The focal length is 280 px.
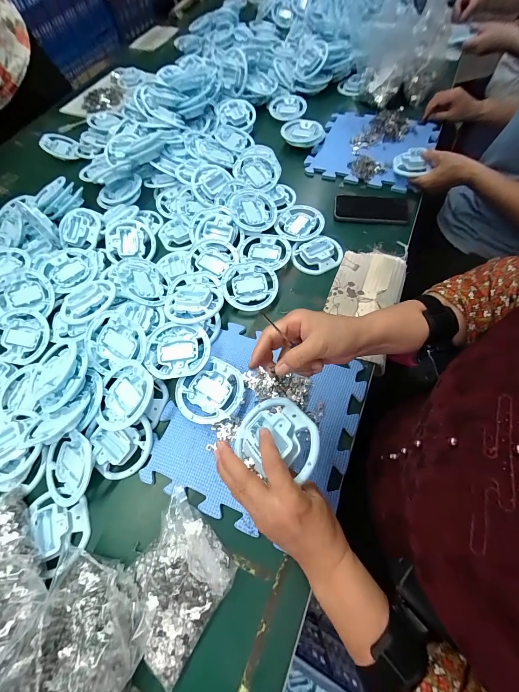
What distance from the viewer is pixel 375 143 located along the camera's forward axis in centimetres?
74.2

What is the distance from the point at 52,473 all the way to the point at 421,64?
1384 millimetres

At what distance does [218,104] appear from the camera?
2.619 ft

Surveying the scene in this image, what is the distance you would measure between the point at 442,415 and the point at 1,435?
1.895 ft

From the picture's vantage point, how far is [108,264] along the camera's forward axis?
0.594 m

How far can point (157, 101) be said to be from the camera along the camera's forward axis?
0.727m

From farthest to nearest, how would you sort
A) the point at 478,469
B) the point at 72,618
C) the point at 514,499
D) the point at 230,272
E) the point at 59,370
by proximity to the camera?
the point at 230,272, the point at 59,370, the point at 72,618, the point at 478,469, the point at 514,499

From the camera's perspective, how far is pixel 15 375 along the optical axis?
0.488m

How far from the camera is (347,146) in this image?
29.34 inches

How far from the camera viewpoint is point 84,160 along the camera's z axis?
0.798m

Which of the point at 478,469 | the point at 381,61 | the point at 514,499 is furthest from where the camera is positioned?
the point at 381,61

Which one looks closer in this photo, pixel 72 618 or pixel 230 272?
pixel 72 618

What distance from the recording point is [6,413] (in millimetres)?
452

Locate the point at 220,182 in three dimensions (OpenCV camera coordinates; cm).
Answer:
(-8.7, -37.0, 63.8)

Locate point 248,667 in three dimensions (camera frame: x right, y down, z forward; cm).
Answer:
(-1.2, 36.4, 31.8)

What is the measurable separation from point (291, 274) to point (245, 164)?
329 mm

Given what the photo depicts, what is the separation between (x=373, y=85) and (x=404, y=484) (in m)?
1.070

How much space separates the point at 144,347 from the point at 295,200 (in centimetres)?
48.0

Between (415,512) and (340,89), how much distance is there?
46.05 inches

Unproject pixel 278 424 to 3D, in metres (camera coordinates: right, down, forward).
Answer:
(0.021, 0.086, 0.310)

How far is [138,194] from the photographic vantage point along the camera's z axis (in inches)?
27.10

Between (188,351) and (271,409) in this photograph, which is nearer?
(271,409)

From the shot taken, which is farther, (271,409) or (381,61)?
(381,61)
